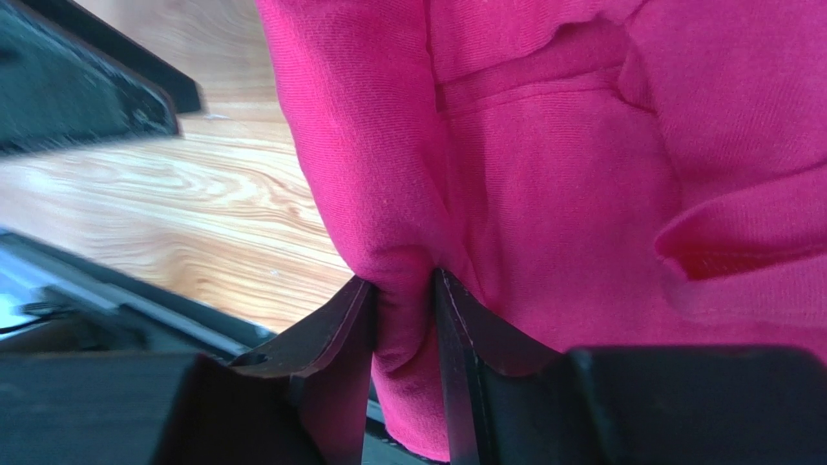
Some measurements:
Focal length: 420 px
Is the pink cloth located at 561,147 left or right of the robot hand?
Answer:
Right.
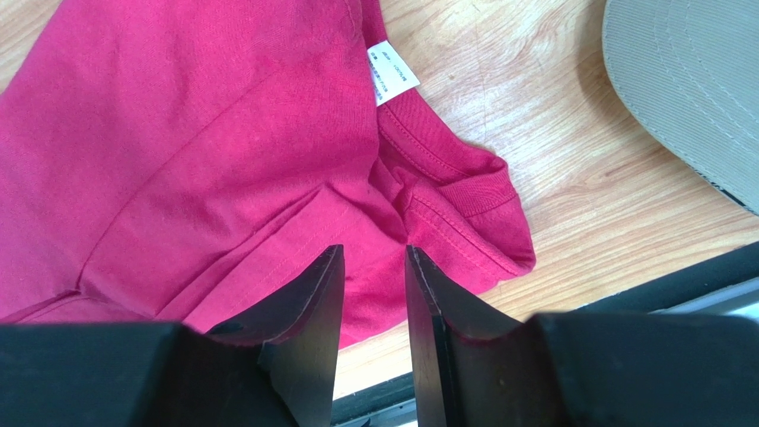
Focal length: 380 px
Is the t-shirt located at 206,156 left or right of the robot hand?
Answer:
Left.
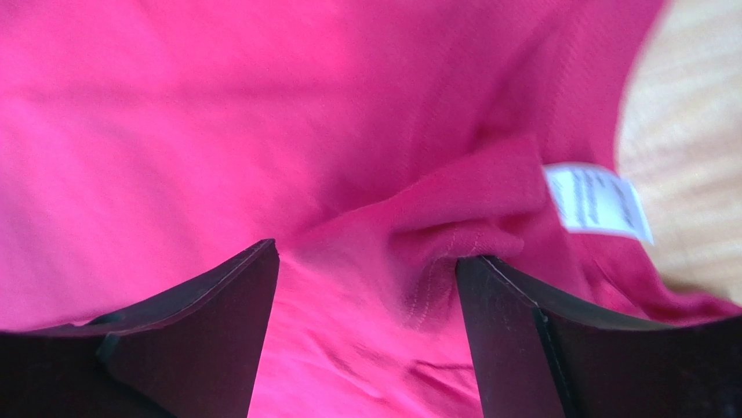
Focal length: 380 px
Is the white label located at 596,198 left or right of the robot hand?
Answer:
Right.
